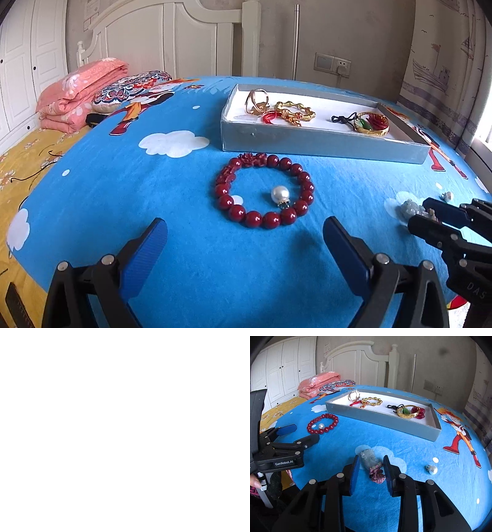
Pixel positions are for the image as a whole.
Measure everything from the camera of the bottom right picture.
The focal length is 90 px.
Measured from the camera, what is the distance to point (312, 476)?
0.345ft

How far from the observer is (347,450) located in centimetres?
14.7

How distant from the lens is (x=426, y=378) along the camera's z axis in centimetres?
59.0

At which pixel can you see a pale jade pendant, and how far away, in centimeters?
(369, 457), 11.9 centimeters

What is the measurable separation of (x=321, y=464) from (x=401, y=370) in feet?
3.07

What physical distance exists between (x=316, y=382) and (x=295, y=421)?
0.98 meters

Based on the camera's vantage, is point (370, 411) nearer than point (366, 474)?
No

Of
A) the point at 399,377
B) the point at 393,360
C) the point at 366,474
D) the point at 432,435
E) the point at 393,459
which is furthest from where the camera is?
the point at 399,377

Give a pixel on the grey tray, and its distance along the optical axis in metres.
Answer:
[378, 418], 0.190 metres

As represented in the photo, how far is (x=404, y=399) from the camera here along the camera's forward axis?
298 mm

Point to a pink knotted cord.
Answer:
[377,475]

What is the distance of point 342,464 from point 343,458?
12 millimetres

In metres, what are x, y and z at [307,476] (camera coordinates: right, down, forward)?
(-0.094, 0.060, 0.103)

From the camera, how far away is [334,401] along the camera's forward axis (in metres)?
0.26

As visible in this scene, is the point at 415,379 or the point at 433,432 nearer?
the point at 433,432

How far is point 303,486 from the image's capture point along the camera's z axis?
8.9 centimetres

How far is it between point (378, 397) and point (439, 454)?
10.84 inches

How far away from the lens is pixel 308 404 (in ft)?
1.07

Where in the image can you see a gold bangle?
[409, 413]

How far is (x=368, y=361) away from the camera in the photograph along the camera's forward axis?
2.506 feet

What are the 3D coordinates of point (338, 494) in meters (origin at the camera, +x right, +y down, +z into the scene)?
(-0.022, 0.039, 0.050)
